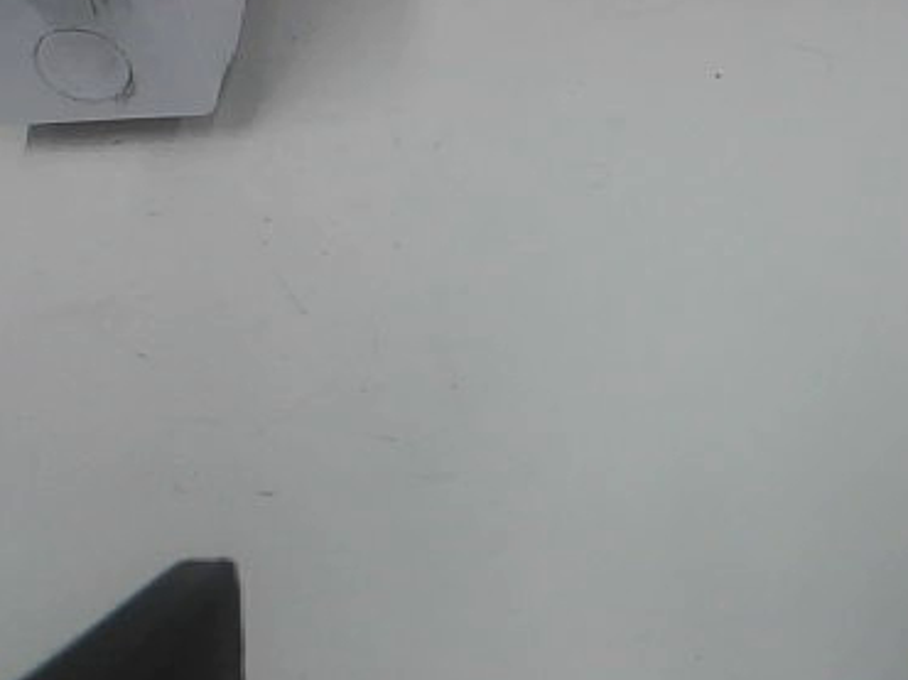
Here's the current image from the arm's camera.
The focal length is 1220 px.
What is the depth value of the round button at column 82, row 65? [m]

Roughly 0.491 m

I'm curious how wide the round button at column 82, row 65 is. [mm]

Roughly 36 mm

